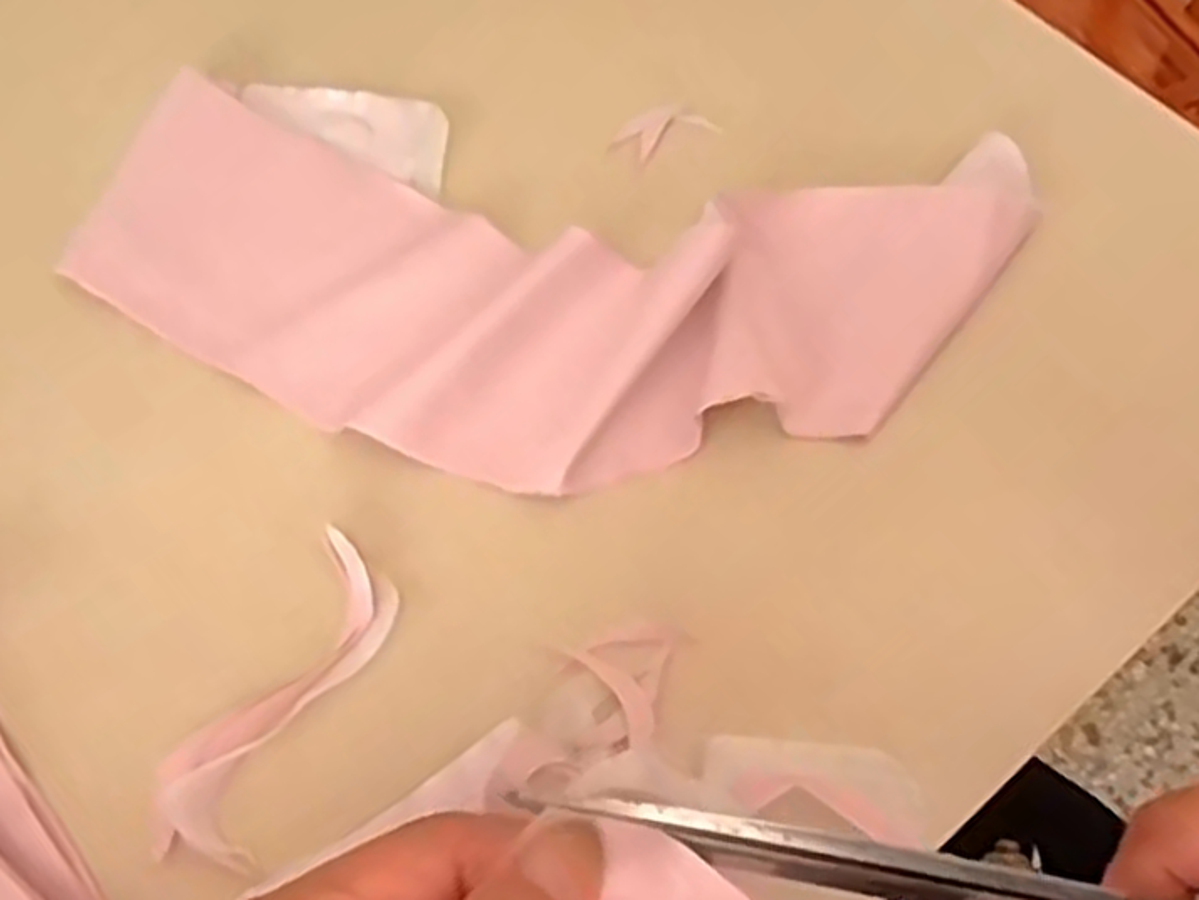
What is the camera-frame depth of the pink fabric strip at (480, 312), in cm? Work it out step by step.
Edge pixels: (61, 256), (954, 331)
Real span parallel to the image plane ≈ 32.9 cm
Span in pixels = √((954 − 61)² + (331 − 256)²) = 896 px
Focal length ≈ 1060 px
Distance = focal length × real span ÷ span in pixels = 1060 × 32.9 ÷ 896 = 38.9 cm
